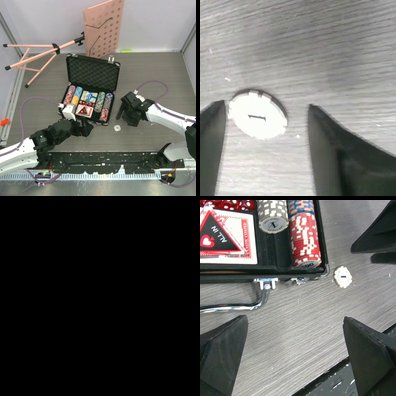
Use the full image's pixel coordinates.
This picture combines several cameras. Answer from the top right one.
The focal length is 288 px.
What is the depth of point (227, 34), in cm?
16.2
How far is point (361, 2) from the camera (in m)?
0.128
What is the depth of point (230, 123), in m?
0.205
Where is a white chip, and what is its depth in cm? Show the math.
Position in the image: (258, 114)
Edges: (232, 96), (284, 132)
Apparent span = √((284 − 232)² + (132 − 96)²) = 63 px
Real span ≈ 4.1 cm
Distance = focal length × real span / apparent span = 288 × 4.1 / 63 = 18.7 cm
